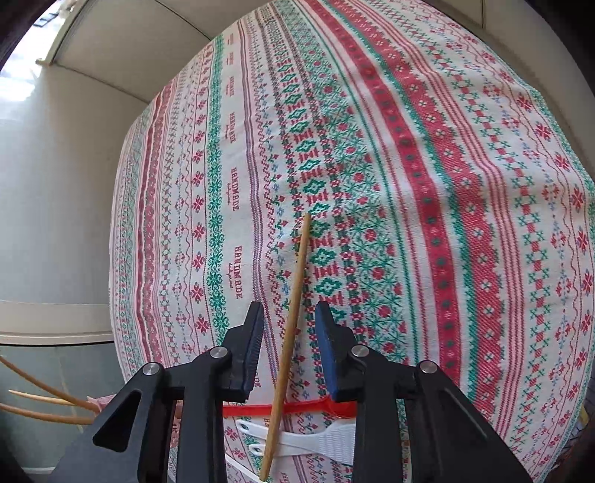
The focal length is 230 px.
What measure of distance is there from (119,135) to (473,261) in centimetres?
96.6

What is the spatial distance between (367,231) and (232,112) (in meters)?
0.184

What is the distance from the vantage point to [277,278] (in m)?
0.150

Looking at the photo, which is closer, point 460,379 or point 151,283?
point 460,379

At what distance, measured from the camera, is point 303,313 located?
0.141m

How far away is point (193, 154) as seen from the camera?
0.219m

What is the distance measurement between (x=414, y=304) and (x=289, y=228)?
9.3 cm

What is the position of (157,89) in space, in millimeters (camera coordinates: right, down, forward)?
(-562, -680, 657)

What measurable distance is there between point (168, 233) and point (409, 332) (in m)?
0.241

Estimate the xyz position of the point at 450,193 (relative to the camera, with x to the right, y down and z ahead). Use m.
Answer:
(0.088, -0.031, 0.100)

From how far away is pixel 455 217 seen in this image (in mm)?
103

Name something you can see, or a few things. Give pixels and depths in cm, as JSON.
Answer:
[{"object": "chopstick", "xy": [290, 323], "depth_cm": 13.8}]

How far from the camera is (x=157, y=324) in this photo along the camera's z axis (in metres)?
0.218

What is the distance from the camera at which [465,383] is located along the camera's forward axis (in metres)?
0.088

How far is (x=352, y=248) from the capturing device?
130mm

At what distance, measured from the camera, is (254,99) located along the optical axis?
0.186 meters

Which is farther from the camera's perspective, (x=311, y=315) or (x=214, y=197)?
(x=214, y=197)

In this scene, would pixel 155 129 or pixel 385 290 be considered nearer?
pixel 385 290
